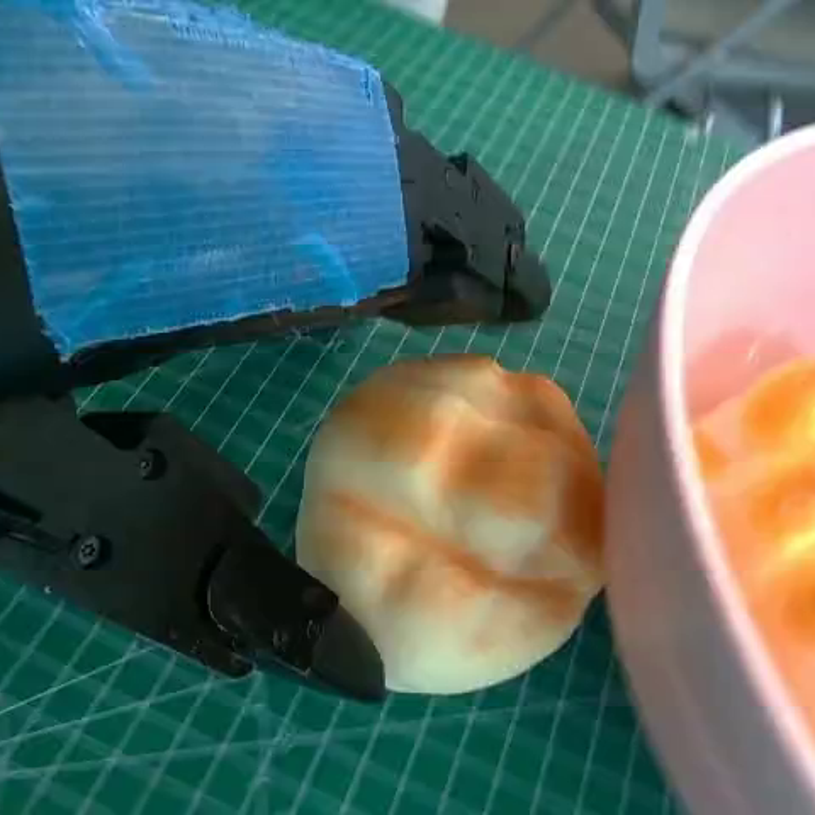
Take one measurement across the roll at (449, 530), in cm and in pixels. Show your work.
Real size ≈ 7.4 cm
Opposite edges: (449, 355), (449, 693)
Apparent size = 693 − 355 = 338 px
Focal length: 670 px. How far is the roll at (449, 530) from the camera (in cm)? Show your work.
Distance = focal length × real size ÷ apparent size = 670 × 7.4 ÷ 338 = 14.7 cm
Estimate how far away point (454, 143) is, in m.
0.275
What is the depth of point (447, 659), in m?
0.133
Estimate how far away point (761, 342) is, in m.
0.172
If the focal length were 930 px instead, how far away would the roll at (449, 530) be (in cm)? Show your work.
Distance = focal length × real size ÷ apparent size = 930 × 7.4 ÷ 338 = 20.4 cm
